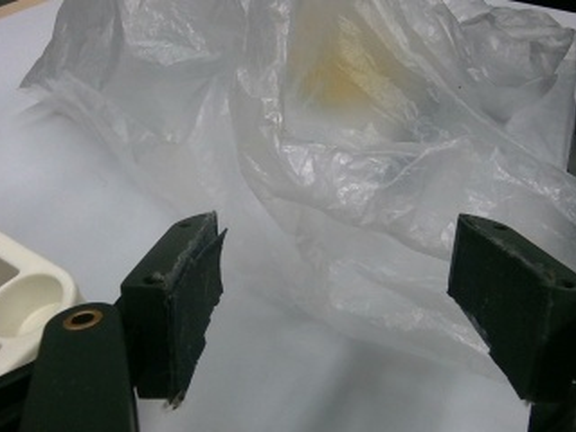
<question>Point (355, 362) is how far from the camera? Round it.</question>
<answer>16cm or so.</answer>
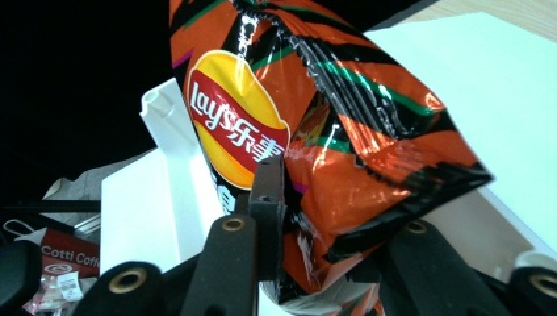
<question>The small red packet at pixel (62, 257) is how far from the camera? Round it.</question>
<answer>96cm or so.</answer>
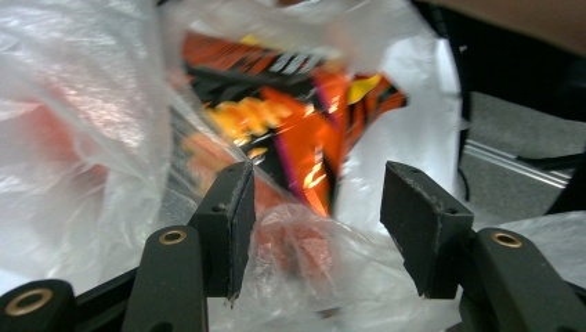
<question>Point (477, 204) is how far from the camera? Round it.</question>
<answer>105cm or so.</answer>
